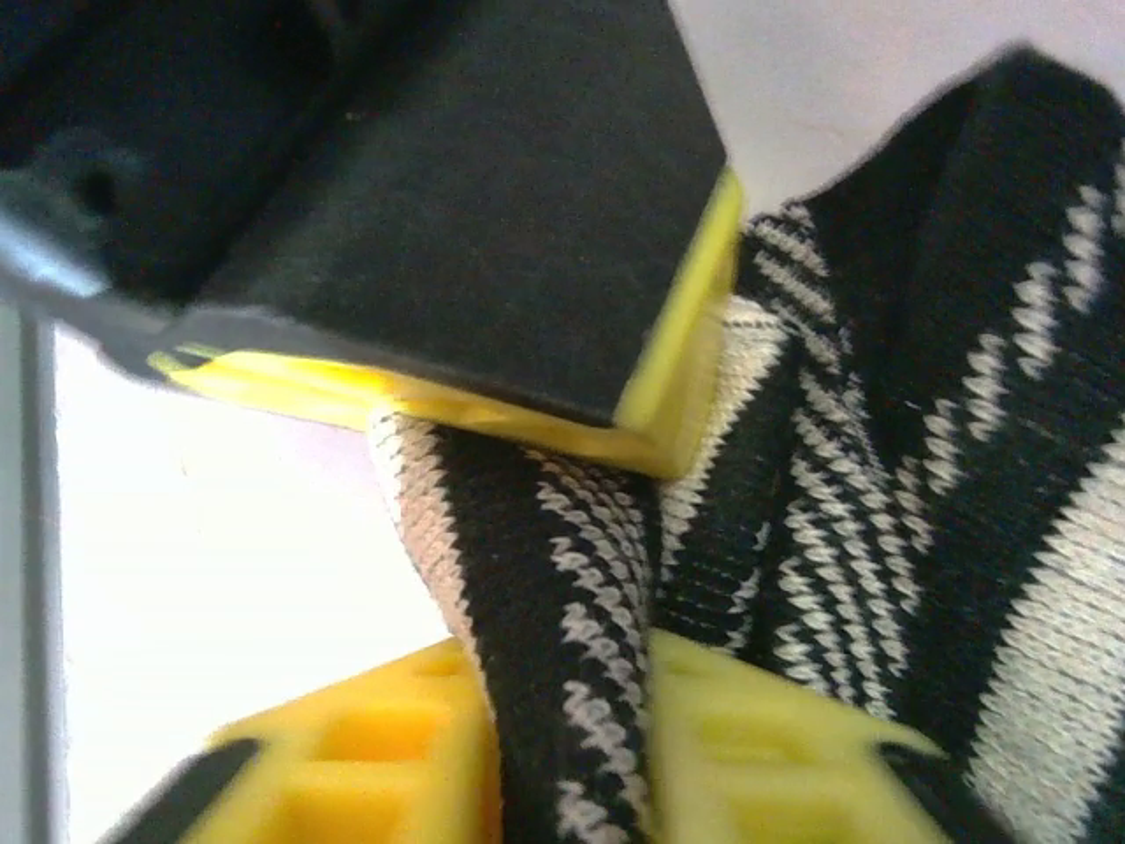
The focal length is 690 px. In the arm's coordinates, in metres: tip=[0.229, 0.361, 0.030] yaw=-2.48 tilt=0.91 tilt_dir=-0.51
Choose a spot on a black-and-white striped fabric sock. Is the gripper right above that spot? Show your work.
Black-and-white striped fabric sock: at (892, 528)
Going straight down, the gripper lands at: (619, 669)
Error right in the image ≈ 0.042 m
Error up in the image ≈ 0.017 m
Image right, in the arm's axes = (cos(yaw), sin(yaw)) = (cos(-2.48), sin(-2.48)) = (-0.789, -0.614)
Image up, in the arm's axes = (-sin(yaw), cos(yaw)) = (0.614, -0.789)
Move = error right × image right + error up × image up = 0.042 × (-0.789, -0.614) + 0.017 × (0.614, -0.789) = (-0.023, -0.039) m
New position = tip + move = (0.229, 0.361) + (-0.023, -0.039) = (0.206, 0.322) m
Length of the move = √((-0.023)² + (-0.039)²) = 0.045 m
Lined up (within 0.02 m)? 0.045 ≥ 0.02, so no
